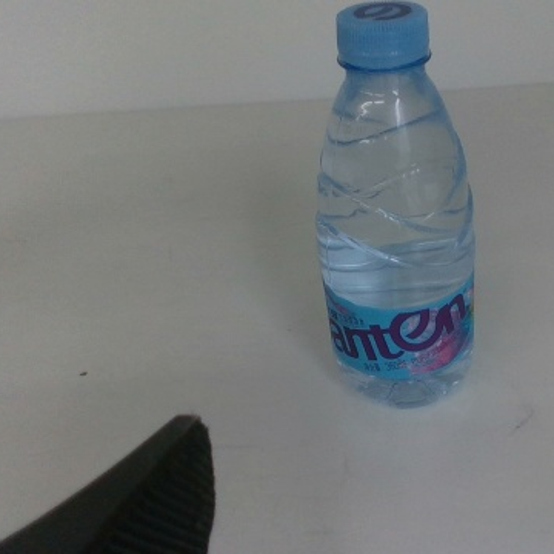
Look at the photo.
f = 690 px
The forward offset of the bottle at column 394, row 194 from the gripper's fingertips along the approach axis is 14.9 cm.
